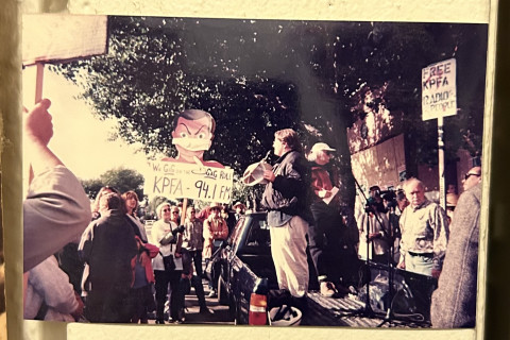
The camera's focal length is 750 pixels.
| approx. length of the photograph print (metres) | 0.15 |
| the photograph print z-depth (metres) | 0.25 |
